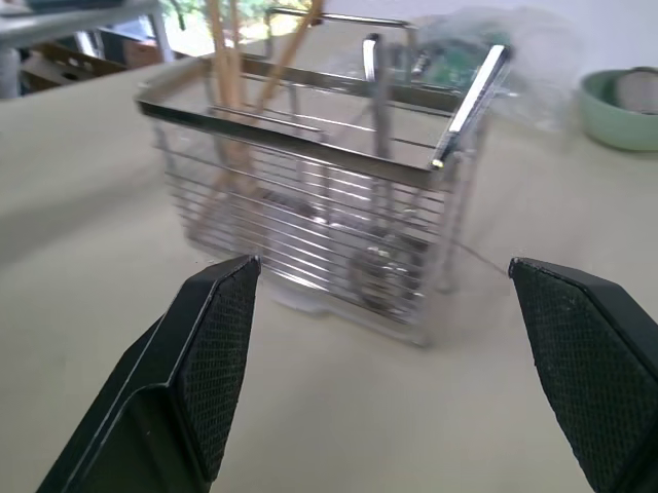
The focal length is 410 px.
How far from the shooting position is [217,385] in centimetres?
7.0

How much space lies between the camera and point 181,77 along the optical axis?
268mm

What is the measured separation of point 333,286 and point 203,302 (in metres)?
0.22

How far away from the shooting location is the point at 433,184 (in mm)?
183

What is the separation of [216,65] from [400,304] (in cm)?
21.0

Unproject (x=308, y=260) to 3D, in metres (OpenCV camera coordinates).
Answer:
(-0.011, 0.011, 0.300)

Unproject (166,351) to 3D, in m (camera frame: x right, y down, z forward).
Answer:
(-0.023, 0.016, 0.060)

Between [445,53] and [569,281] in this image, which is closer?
[569,281]

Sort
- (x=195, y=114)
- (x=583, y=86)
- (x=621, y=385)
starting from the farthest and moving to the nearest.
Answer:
(x=583, y=86) > (x=195, y=114) > (x=621, y=385)

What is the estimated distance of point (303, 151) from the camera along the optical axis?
203 mm

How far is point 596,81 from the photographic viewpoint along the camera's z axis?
489mm

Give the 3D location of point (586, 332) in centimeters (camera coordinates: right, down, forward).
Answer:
(4.6, 1.5, 7.0)

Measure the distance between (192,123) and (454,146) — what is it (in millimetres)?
141

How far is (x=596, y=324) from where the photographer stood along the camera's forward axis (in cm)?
6.8

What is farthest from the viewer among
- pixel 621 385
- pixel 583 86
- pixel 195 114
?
pixel 583 86

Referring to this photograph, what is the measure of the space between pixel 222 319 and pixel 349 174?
0.550 ft

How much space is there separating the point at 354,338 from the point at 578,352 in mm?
207

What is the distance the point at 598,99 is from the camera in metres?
0.47

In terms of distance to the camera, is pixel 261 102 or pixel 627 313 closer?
pixel 627 313

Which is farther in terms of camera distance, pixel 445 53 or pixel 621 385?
pixel 445 53

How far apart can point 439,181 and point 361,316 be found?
0.421 feet

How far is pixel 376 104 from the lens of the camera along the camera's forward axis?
0.24 meters

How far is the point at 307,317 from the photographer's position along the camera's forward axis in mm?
286
